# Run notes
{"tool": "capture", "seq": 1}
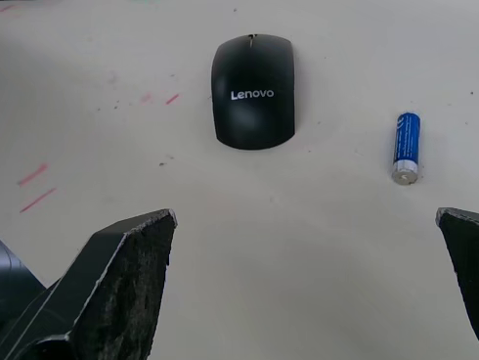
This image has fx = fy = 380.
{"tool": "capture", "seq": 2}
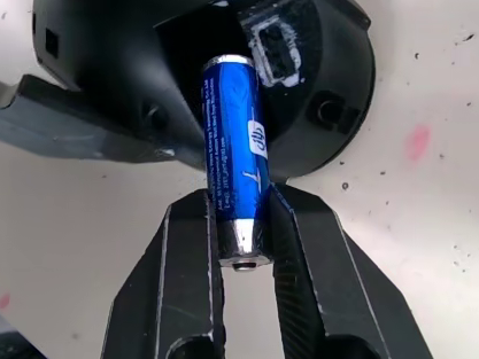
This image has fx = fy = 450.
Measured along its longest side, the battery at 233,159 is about 4.9 centimetres.
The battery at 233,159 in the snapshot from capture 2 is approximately 1.3 centimetres in width.
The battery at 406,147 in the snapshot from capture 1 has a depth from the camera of 22.0 centimetres.
